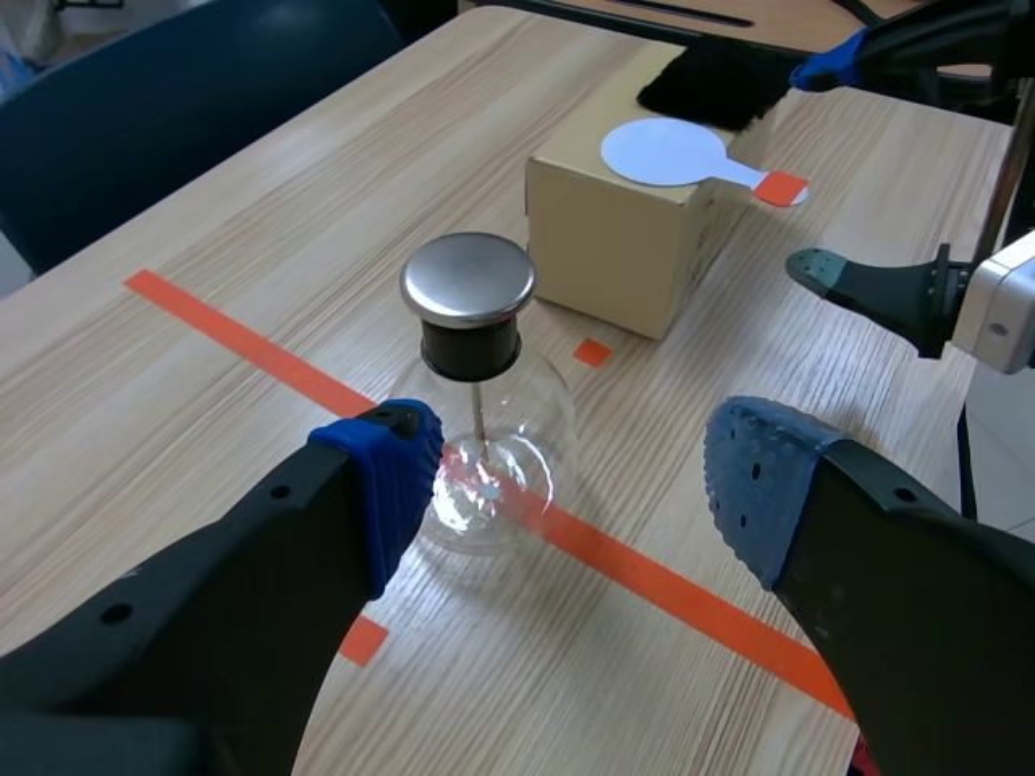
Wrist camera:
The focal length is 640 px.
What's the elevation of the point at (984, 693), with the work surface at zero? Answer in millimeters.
229
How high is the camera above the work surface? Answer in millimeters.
310
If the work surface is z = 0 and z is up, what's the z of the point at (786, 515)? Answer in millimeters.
209
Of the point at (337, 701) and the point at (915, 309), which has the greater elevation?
point at (915, 309)
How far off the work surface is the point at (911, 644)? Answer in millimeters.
221
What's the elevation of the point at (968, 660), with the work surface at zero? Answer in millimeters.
229
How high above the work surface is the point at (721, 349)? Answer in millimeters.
0
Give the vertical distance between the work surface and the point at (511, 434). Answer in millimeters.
78
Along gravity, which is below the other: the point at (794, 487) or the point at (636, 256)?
point at (636, 256)
